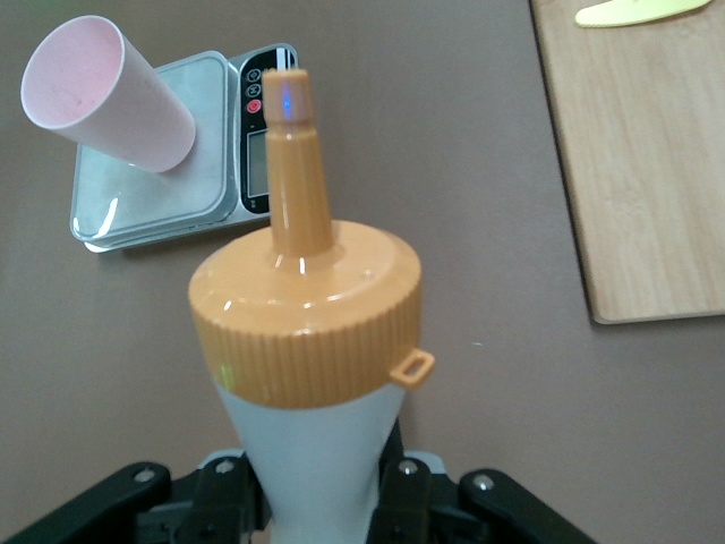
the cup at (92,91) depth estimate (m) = 0.29
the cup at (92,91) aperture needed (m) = 0.06
